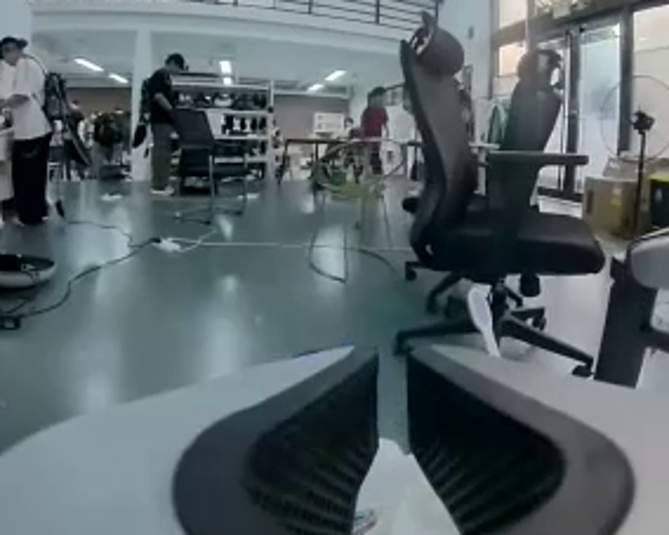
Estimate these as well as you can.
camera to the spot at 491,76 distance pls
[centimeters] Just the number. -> 474.9
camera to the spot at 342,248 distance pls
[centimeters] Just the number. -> 241.3
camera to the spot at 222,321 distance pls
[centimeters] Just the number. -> 146.2
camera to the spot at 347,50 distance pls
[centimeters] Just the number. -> 516.4
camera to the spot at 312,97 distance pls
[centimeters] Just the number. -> 635.5
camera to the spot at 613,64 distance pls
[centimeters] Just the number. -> 293.0
